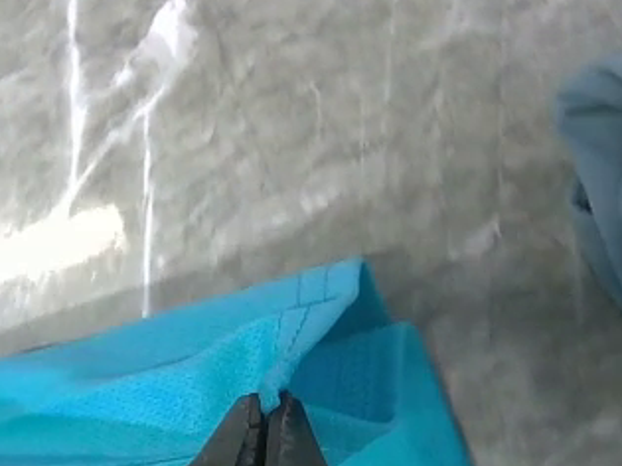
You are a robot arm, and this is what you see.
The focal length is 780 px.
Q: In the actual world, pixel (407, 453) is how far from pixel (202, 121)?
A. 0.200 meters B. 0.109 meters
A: B.
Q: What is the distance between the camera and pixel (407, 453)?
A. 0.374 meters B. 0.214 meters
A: B.
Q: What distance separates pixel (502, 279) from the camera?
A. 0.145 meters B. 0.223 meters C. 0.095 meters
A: B.
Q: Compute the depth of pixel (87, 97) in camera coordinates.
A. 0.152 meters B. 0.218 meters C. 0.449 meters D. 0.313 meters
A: B.
